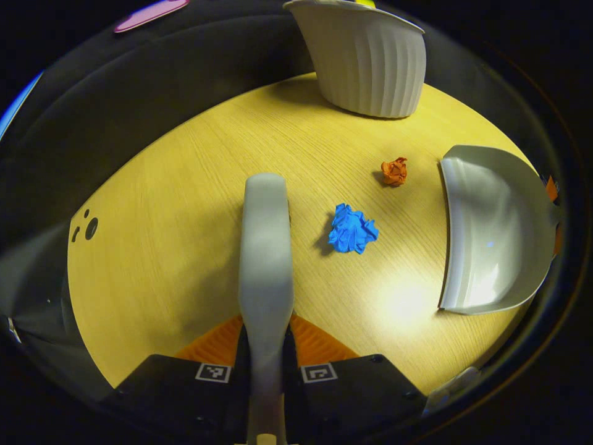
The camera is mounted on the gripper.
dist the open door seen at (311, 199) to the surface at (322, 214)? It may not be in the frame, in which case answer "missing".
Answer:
missing
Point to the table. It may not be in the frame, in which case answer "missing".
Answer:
(164, 247)
